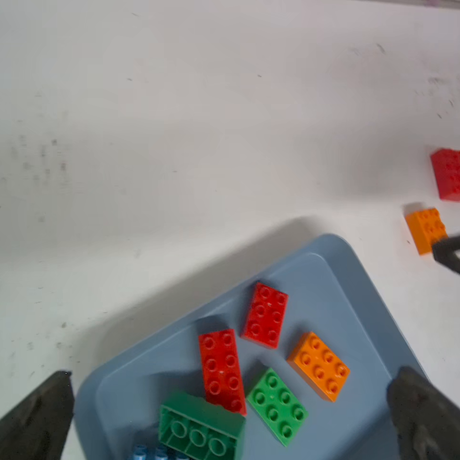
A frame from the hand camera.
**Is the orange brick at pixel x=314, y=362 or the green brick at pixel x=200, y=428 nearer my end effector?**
The green brick

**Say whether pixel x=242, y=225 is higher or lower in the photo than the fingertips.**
Higher

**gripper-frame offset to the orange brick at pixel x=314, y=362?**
Right by 7.3 cm, down by 16.6 cm and forward by 13.6 cm

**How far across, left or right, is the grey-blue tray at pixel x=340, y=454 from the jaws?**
Right by 9.6 cm

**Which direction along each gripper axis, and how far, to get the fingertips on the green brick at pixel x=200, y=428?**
Left by 2.6 cm, down by 16.0 cm and forward by 7.9 cm

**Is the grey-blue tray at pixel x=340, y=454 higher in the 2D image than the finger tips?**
No

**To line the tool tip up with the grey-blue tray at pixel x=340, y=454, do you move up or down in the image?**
Down

